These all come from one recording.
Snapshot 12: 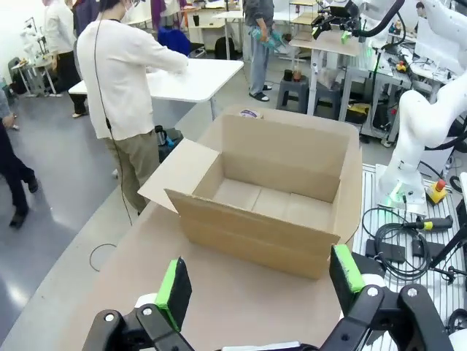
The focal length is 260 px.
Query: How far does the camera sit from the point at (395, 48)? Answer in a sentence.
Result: From the viewpoint of this photo, the point at (395, 48) is 2.17 m away.
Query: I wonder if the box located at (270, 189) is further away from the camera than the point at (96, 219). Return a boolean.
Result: False
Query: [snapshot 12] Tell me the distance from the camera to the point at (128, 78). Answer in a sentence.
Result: The point at (128, 78) has a depth from the camera of 1.07 m.
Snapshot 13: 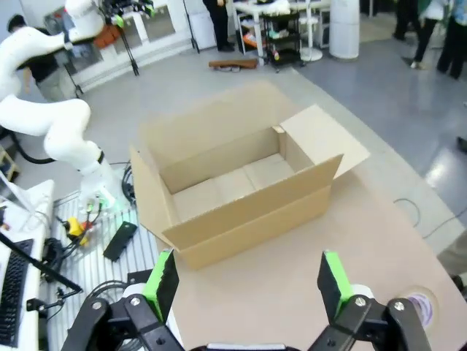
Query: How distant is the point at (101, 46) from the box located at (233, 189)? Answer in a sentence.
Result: The segment joining the box located at (233, 189) and the point at (101, 46) has a length of 3.86 m.
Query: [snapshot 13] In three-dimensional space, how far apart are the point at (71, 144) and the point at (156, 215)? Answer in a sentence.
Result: Measured in 3D, the distance from the point at (71, 144) to the point at (156, 215) is 0.41 m.
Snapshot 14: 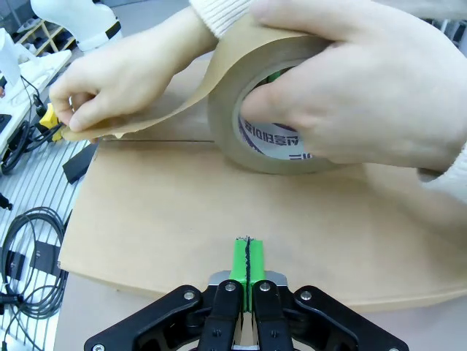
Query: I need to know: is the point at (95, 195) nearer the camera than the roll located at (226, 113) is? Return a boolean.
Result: False
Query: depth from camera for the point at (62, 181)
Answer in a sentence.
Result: Seen from the camera, the point at (62, 181) lies at a depth of 0.53 m.
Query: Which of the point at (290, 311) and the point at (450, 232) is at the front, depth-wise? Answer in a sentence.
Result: Between the point at (450, 232) and the point at (290, 311), the nearer to the camera turns out to be the point at (290, 311).
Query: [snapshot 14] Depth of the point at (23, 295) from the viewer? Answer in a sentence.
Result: In camera coordinates, the point at (23, 295) has a depth of 0.38 m.
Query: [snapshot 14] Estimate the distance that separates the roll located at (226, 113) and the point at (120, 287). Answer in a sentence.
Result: Measured point to point, the roll located at (226, 113) and the point at (120, 287) are 0.14 m apart.
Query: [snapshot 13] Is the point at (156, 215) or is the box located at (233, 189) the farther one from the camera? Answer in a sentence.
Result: Out of the point at (156, 215) and the box located at (233, 189), the one further from the camera is the box located at (233, 189).
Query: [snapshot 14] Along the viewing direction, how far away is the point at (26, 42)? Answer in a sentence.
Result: From where the picture was taken, the point at (26, 42) is about 1.85 m away.
